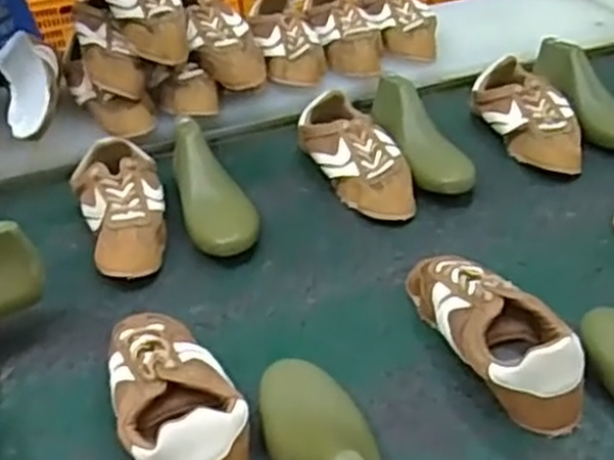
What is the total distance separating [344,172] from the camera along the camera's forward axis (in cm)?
97.5

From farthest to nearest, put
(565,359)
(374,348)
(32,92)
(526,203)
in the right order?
(32,92) → (526,203) → (374,348) → (565,359)

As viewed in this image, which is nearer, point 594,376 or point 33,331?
point 594,376

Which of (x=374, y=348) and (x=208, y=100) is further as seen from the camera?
(x=208, y=100)

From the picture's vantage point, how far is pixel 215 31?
43.78 inches

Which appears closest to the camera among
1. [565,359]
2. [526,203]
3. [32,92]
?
[565,359]

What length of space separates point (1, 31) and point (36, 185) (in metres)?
0.328

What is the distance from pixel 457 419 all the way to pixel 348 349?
0.126 metres

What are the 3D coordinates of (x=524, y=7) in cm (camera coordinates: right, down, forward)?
(36.2, -37.0, 132.1)

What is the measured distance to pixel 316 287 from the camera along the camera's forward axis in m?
0.835

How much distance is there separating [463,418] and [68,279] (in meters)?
0.453

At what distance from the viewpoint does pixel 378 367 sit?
28.42 inches

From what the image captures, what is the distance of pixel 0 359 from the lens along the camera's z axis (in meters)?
0.780

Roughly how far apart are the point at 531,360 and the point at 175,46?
2.168 ft

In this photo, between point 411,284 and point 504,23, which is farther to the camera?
point 504,23

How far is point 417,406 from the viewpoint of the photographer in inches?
26.88

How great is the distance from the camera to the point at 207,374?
0.668m

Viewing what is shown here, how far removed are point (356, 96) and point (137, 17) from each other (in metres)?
0.315

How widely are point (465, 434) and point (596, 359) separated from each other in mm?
134

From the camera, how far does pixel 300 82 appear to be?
1.132 meters

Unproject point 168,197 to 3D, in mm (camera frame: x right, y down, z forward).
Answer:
(-166, -38, 959)

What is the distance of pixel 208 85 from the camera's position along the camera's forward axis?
109.8 centimetres

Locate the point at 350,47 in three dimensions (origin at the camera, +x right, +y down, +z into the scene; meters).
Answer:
(0.064, -0.267, 1.168)
